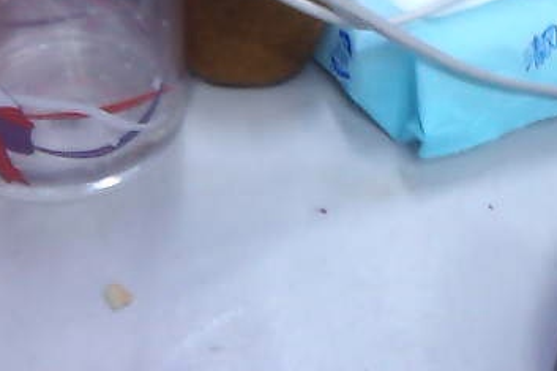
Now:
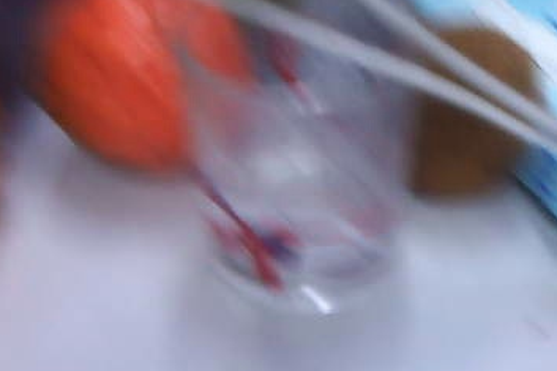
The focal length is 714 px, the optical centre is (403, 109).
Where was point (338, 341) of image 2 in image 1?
[94, 232]
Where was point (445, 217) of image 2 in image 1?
[235, 101]
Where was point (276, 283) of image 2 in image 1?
[11, 169]
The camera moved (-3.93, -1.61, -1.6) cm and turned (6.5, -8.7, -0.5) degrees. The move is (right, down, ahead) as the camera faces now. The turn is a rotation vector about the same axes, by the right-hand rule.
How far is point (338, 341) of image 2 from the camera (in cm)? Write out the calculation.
In image 1: (94, 232)
Lens distortion: small
Without the rotation = (94, 232) rotated by (-6.5, 8.7, 0.5) degrees = (208, 307)
Disparity in x = 208 − 338 = -130 px
Pixels from centre = 208 − 403 = -195 px
Depth = (focal length × move right − pixels from centre × move ahead) ÷ disparity = (714 × (-3.93) − (-195) × (-1.6)) ÷ (-130) = (-2806.02 − 312) ÷ (-130) = -3118.02 ÷ (-130) = 24.0 cm
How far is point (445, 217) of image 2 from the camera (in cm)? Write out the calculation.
In image 1: (235, 101)
Lens distortion: small
Without the rotation = (235, 101) rotated by (-6.5, 8.7, 0.5) degrees = (346, 181)
Disparity in x = 346 − 445 = -99 px
Pixels from centre = 346 − 403 = -57 px
Depth = (focal length × move right − pixels from centre × move ahead) ÷ disparity = (714 × (-3.93) − (-57) × (-1.6)) ÷ (-99) = (-2806.02 − 91.2) ÷ (-99) = -2897.22 ÷ (-99) = 29.3 cm
